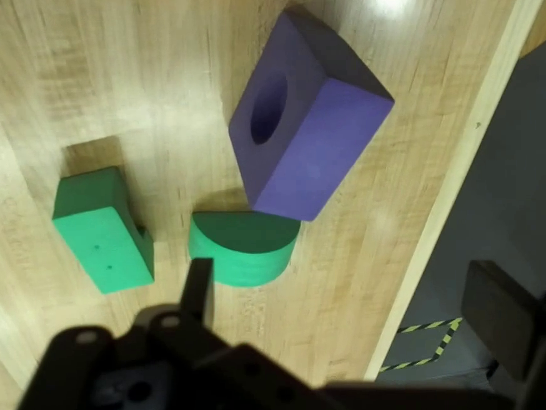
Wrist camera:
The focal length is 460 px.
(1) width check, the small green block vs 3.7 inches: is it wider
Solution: nope
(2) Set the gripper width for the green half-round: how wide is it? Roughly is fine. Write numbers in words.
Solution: three inches
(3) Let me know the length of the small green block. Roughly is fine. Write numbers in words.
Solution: three inches
